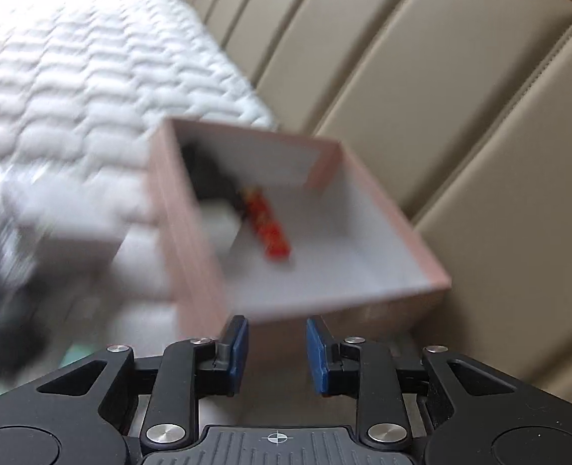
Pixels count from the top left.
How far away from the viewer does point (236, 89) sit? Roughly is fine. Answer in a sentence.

Looking through the camera, point (236, 89) is about 565mm away.

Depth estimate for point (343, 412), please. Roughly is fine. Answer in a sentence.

In this image, the depth of point (343, 412) is roughly 243mm.

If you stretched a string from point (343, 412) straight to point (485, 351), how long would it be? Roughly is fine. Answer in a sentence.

The straight-line distance between point (343, 412) and point (485, 351) is 128mm.

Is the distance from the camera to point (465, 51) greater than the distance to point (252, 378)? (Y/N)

Y

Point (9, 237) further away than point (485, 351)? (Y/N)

N

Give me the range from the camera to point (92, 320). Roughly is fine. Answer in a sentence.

From the viewpoint of this photo, point (92, 320) is 209mm away.

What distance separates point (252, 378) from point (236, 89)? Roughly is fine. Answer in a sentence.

distance from point (252, 378) to point (236, 89) is roughly 465mm

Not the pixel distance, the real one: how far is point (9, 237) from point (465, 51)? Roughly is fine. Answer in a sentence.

Going straight from point (9, 237) to point (465, 51) covers 398mm.

